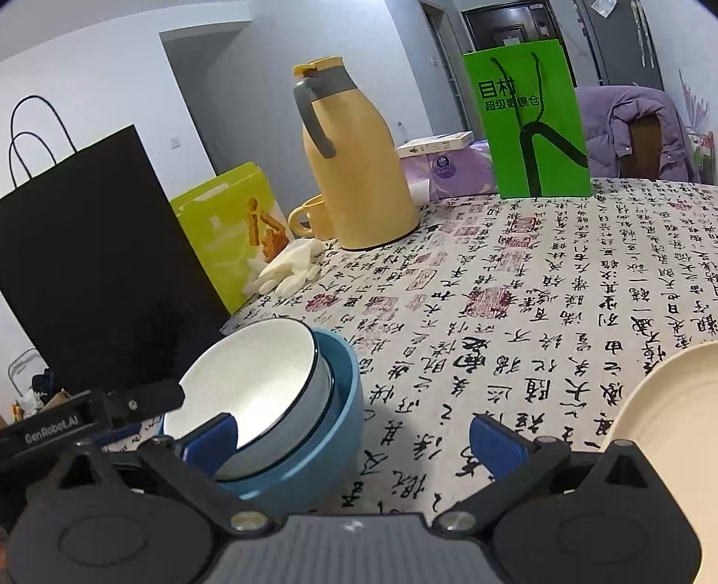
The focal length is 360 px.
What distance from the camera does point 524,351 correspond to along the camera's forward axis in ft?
0.879

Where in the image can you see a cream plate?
(678, 418)

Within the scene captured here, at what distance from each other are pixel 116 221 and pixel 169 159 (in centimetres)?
246.3

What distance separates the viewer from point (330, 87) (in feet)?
1.571

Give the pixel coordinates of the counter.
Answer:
(520, 322)

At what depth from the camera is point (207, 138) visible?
3895 mm

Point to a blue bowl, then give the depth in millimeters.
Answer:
[320, 446], 157 millimeters

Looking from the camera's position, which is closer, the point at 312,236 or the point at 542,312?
the point at 542,312

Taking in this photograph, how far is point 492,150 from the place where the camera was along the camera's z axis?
57.4 centimetres

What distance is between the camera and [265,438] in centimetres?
16.3

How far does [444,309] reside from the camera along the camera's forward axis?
14.18 inches

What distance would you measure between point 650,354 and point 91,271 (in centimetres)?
57.6

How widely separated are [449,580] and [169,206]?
20.42 inches

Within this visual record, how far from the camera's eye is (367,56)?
99.19 inches

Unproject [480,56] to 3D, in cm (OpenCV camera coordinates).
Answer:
(20.4, -40.9, 48.6)

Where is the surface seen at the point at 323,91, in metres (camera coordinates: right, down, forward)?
(-0.052, -0.306, 0.478)

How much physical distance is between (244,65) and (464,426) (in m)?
4.033

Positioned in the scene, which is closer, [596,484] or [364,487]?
[596,484]

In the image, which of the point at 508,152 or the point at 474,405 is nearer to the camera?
the point at 474,405

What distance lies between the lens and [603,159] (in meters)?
0.936

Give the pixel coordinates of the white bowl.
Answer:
[248, 384]
